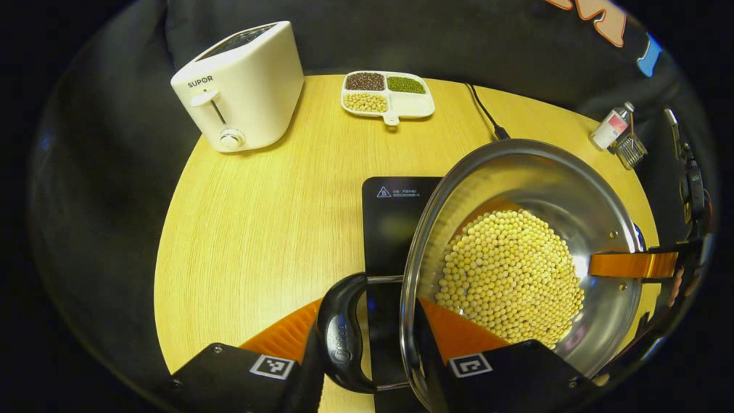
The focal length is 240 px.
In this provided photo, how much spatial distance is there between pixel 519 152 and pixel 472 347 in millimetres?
151

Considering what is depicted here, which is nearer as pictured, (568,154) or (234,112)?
(568,154)

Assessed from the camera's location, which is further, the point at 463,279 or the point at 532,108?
the point at 532,108

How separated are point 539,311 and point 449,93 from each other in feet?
1.456

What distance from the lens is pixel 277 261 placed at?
235 mm

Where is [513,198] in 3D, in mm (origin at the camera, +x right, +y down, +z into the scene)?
(140, -8, 191)

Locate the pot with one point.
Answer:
(603, 197)

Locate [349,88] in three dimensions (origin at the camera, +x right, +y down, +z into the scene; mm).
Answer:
(-31, -237, 361)

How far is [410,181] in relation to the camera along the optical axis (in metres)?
0.237

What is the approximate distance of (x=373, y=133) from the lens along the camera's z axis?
0.329 meters

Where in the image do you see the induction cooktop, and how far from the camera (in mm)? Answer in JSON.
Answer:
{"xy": [389, 226], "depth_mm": 217}

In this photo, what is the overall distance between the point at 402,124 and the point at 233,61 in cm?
26.6

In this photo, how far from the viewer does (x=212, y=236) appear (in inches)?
9.49

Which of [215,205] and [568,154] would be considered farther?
[215,205]

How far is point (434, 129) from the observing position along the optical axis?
343 mm

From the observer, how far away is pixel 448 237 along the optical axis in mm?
182

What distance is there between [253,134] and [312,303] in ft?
0.825

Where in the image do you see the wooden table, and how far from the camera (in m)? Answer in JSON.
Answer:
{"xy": [248, 226], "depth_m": 0.251}

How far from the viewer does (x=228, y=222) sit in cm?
25.1

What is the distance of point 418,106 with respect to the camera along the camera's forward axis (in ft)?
1.150
